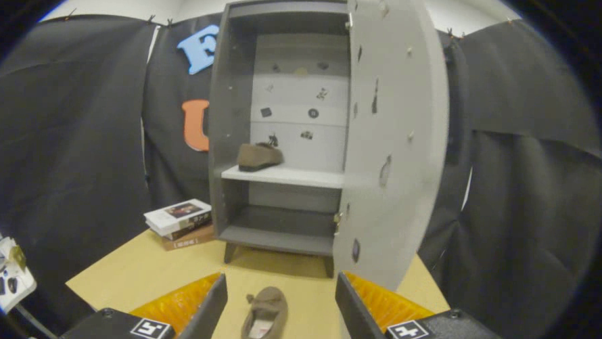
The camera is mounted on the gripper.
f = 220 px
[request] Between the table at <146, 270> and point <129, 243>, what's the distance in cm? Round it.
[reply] 24
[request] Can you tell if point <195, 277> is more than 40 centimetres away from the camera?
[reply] Yes.
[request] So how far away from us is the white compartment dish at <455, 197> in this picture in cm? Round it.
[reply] Can't see any white compartment dish.
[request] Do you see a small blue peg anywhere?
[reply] No.
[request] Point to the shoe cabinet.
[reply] <231, 114>
